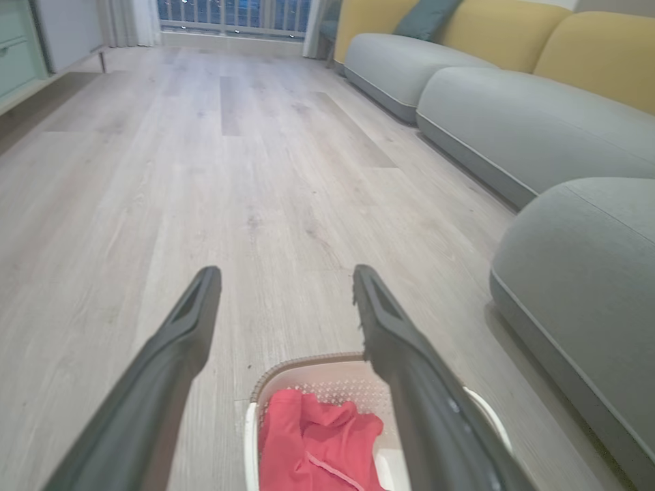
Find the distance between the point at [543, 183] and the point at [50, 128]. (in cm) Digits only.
194.8
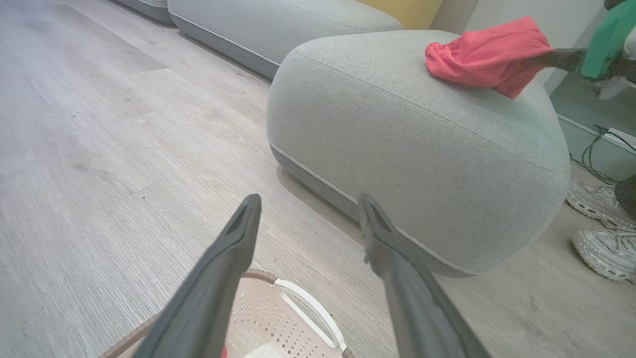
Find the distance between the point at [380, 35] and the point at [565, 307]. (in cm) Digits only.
85.0
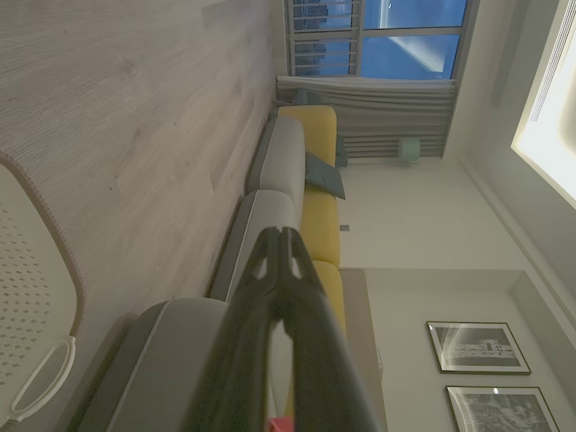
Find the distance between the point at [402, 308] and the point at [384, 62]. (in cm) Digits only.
313.8
